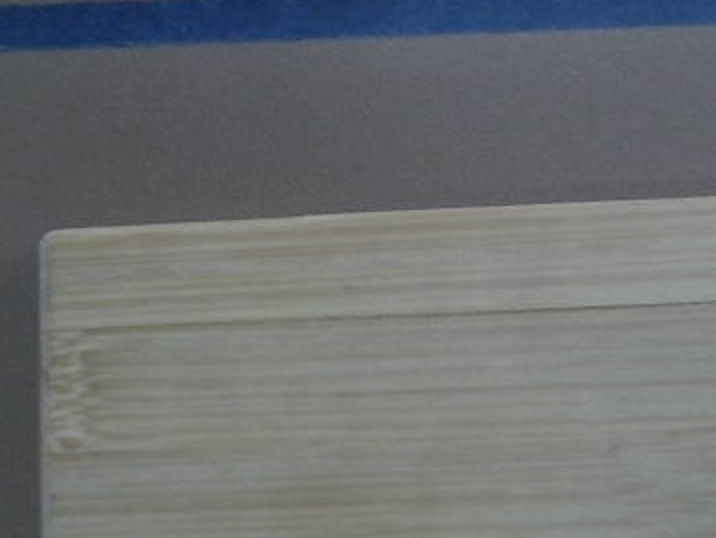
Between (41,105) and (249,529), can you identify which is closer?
(249,529)

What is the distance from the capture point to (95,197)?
0.19 m

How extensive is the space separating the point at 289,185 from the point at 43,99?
5.5 centimetres

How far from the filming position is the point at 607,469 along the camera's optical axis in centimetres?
16.6

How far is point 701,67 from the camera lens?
192mm

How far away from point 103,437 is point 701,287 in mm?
114

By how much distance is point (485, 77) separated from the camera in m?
0.19

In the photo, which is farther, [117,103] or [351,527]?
[117,103]

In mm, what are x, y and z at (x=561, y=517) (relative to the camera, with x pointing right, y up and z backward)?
(37, -45, -165)

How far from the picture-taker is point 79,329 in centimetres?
17.4

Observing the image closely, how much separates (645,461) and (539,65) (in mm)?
83

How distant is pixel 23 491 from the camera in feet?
0.61

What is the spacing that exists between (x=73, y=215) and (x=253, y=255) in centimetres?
4.5

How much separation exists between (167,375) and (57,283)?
28 millimetres

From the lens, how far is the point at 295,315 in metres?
0.17

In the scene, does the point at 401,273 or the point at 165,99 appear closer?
the point at 401,273

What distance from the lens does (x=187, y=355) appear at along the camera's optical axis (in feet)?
0.57

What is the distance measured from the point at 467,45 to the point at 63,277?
0.09 metres

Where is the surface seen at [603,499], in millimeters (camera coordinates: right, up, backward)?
(44, -42, -165)

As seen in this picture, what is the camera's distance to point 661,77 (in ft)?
0.63

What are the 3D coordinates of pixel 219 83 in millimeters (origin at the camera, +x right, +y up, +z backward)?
(-29, 39, -196)
